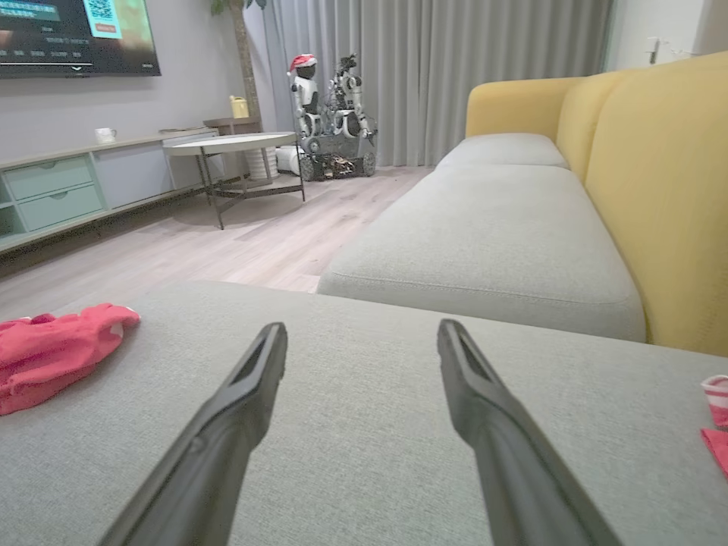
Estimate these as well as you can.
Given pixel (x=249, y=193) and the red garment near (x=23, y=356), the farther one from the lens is pixel (x=249, y=193).
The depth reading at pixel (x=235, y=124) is 301.5 centimeters.
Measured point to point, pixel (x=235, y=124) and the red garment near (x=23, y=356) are 301.6 centimeters apart.
